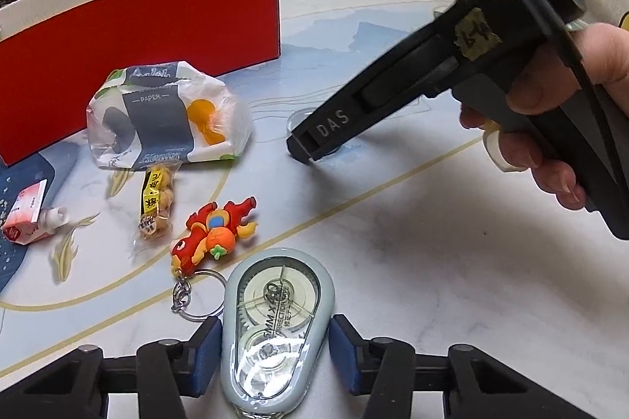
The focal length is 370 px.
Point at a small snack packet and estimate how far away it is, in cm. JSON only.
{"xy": [155, 204], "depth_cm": 19.9}
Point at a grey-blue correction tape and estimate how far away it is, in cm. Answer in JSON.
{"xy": [277, 302], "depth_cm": 16.0}
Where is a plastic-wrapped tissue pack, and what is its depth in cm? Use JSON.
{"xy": [166, 121], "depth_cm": 23.1}
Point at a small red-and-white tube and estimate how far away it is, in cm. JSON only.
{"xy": [29, 214], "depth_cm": 18.9}
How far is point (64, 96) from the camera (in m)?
0.248
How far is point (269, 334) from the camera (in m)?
0.151
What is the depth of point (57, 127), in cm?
26.5
